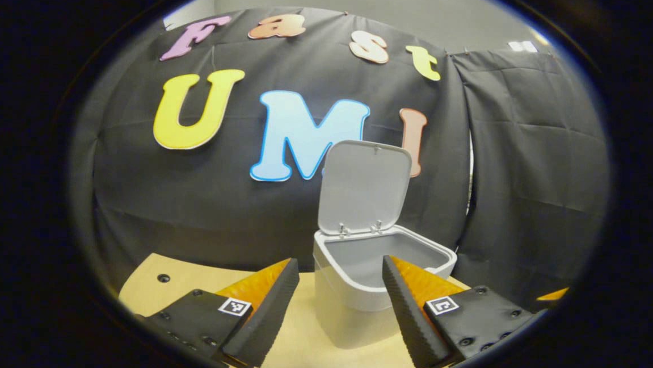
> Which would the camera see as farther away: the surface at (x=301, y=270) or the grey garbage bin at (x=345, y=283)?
the surface at (x=301, y=270)
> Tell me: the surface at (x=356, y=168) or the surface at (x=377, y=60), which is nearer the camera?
the surface at (x=356, y=168)
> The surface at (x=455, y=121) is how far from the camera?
~75 centimeters
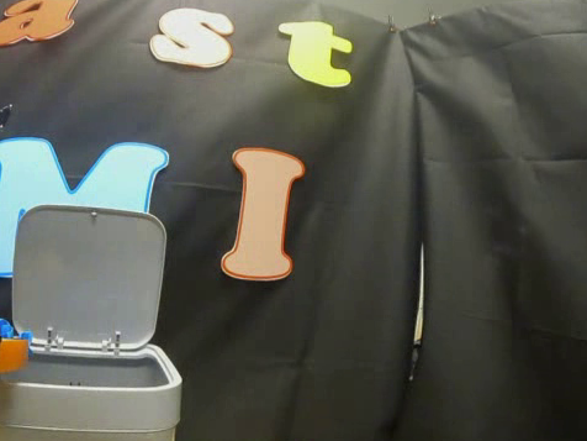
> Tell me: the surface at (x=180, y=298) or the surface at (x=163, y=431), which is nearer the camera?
the surface at (x=163, y=431)
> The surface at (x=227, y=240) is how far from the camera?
~77 centimeters
